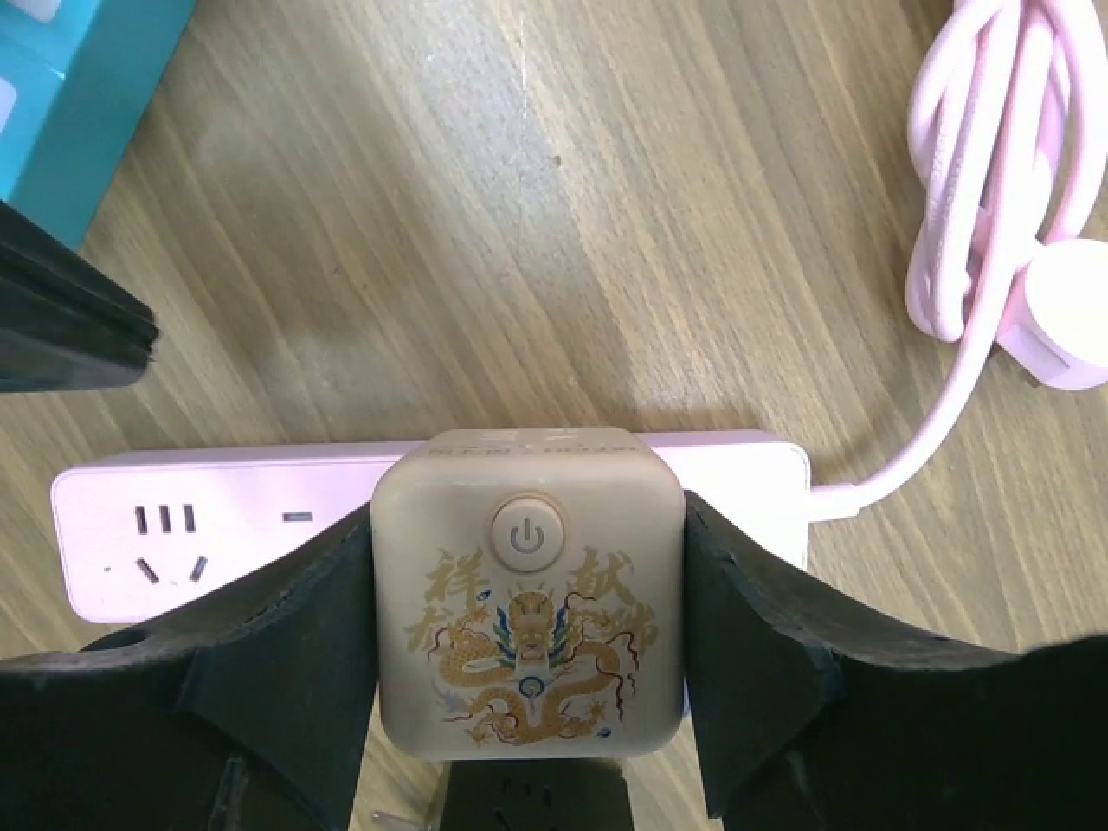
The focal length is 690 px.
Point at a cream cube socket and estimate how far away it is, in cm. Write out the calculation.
Pixel: (528, 544)
Edges: (376, 596), (680, 590)
Size in pixels = sqrt((680 - 376)**2 + (596 - 590)**2) = 304 px
Real size ~ 5.3 cm
Distance from the camera = focal length * real size / size in pixels = 690 * 5.3 / 304 = 12.0 cm
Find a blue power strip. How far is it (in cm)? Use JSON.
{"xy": [82, 61], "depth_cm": 15.8}
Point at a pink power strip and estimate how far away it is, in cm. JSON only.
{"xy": [160, 527], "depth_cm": 18.0}
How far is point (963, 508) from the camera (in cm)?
21.5
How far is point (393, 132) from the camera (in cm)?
18.8
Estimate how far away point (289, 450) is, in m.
0.192
